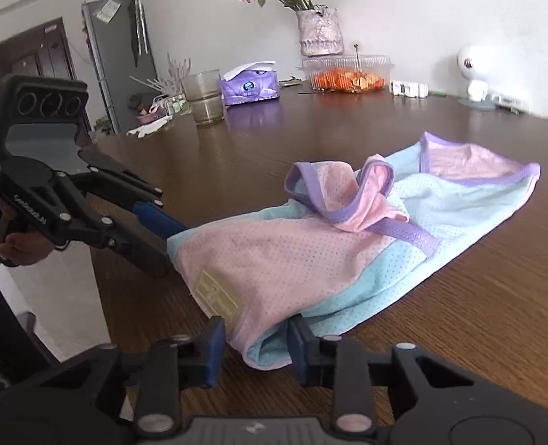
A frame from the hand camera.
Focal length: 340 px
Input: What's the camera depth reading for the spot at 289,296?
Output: Somewhere near 14.3 cm.
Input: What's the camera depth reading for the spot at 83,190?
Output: Somewhere near 23.4 cm.
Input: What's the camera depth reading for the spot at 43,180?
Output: Somewhere near 18.6 cm.
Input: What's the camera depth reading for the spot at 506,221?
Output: Somewhere near 22.9 cm.
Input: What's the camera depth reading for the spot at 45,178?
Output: Somewhere near 18.9 cm.
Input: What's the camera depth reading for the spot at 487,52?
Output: Somewhere near 51.5 cm.
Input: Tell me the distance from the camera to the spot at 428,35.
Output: 68.2 cm from the camera.
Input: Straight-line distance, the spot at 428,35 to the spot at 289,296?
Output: Around 82.6 cm, point to point.
